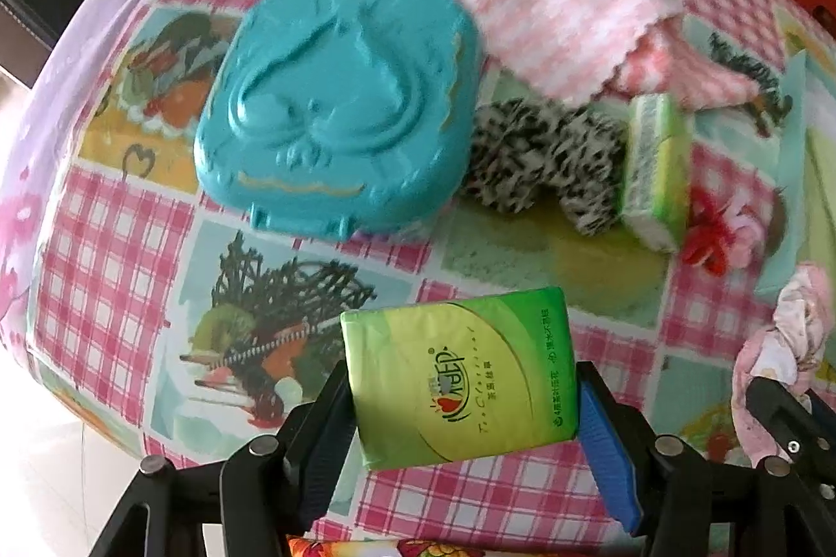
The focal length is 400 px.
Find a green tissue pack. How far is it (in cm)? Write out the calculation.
Position in the image: (469, 378)
Edge pixels: (352, 392), (574, 365)
Apparent size = sqrt((574 - 352)^2 + (392 - 365)^2) = 224 px
True size ≈ 6.1 cm
Depth = focal length * true size / apparent size = 400 * 6.1 / 224 = 10.9 cm
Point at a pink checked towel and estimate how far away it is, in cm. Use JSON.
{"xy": [577, 34], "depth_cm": 18.7}
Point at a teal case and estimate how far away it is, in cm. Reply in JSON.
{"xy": [335, 125], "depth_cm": 9.1}
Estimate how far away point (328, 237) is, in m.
0.099
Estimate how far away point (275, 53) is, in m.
0.091
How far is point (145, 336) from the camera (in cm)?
15.4
